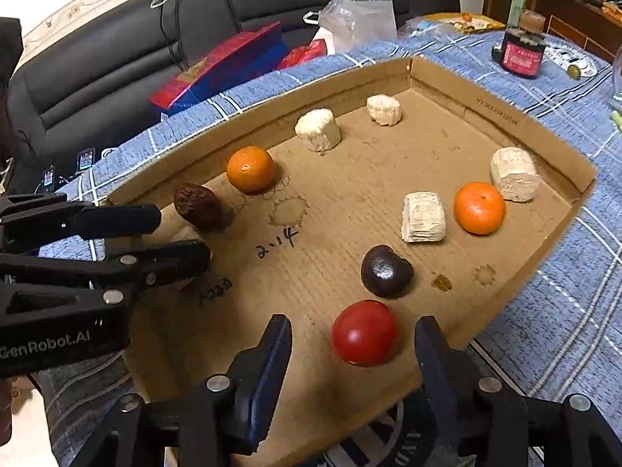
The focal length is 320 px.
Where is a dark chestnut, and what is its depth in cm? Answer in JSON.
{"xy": [385, 270], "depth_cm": 15.8}
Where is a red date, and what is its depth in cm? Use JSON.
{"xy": [201, 206], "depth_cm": 18.5}
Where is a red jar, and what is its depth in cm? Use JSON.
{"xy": [521, 57], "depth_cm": 30.9}
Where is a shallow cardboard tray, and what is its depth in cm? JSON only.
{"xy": [525, 121], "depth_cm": 21.0}
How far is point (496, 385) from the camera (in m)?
0.072
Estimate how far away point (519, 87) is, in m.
0.305
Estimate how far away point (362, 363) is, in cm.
13.5
